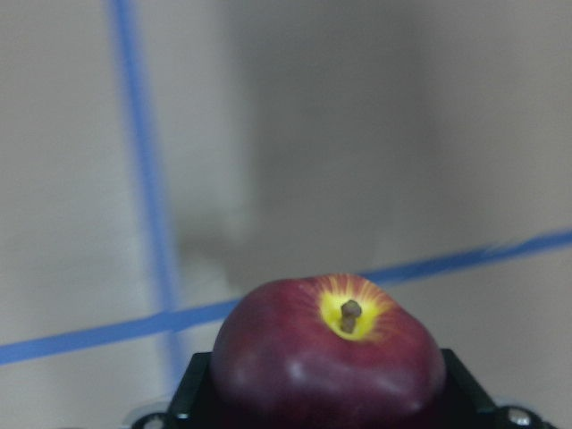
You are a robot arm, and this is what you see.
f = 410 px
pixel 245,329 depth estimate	124 millimeters
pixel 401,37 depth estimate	204 millimeters
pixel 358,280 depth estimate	142 millimeters
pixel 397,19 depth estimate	203 millimeters
